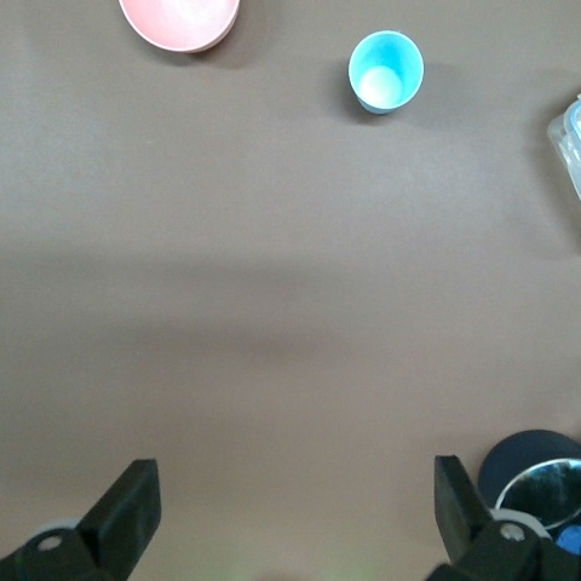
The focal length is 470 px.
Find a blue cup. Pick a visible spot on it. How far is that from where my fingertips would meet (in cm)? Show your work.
Where the fingertips would meet: pixel (299, 462), depth ≈ 16.4 cm
Blue cup: pixel (387, 63), depth ≈ 54.6 cm
Ahead = object depth - fingertip depth = 54.6 - 16.4 = 38.2 cm
Right of the fingertips ≈ 7.9 cm
Down from the fingertips ≈ -32.8 cm
Total distance = sqrt(ahead^2 + right^2 + down^2) = sqrt(38.2^2 + 7.9^2 + (-32.8)^2) = 51.0 cm
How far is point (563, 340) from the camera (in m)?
0.606
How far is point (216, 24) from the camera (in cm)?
54.8
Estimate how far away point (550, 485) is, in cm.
56.2
